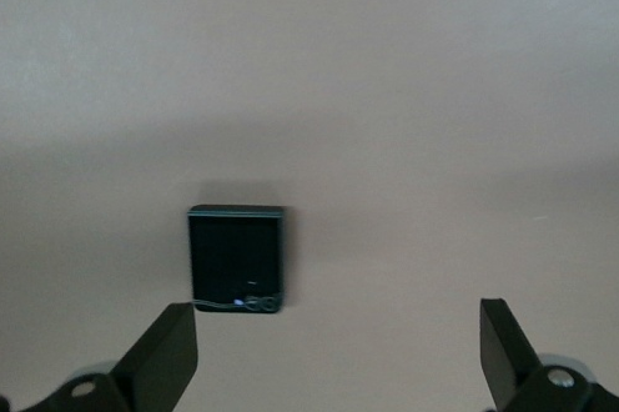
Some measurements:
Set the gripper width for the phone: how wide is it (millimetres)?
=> Approx. 72 mm
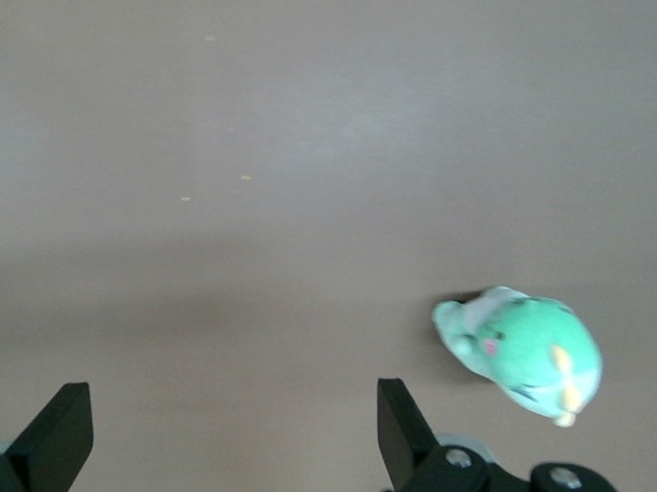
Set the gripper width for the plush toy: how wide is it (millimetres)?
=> Approx. 100 mm
